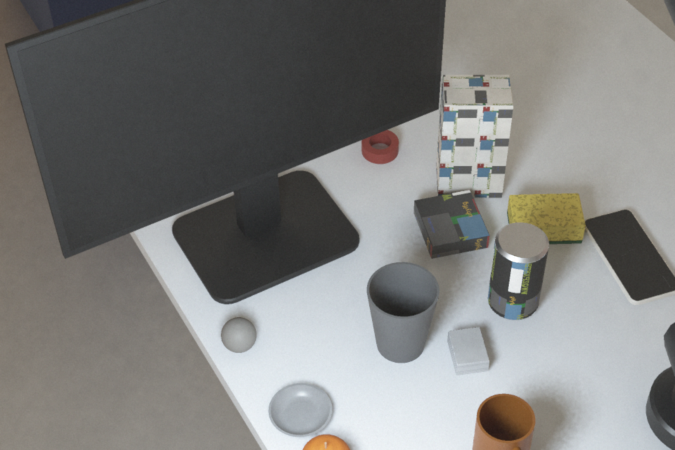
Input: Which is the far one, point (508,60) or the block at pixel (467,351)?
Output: Point (508,60).
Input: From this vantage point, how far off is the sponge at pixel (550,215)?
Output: Approx. 1.64m.
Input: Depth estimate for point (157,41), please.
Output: Approx. 1.34m.
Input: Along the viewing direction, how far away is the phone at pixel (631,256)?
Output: Approx. 1.63m.
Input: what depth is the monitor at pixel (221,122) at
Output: Approx. 1.48m.
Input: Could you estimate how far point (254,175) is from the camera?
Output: Approx. 1.57m.
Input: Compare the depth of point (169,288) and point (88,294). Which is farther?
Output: Point (88,294).
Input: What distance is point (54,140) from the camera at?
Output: Approx. 1.37m.
